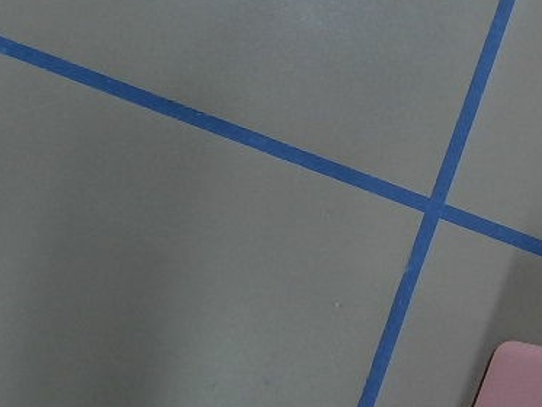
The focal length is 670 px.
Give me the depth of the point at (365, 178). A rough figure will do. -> 43 cm
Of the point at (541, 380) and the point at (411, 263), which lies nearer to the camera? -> The point at (541, 380)
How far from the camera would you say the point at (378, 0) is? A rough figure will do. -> 43 cm
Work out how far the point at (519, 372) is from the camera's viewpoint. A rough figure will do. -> 38 cm
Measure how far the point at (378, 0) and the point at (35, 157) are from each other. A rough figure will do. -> 24 cm
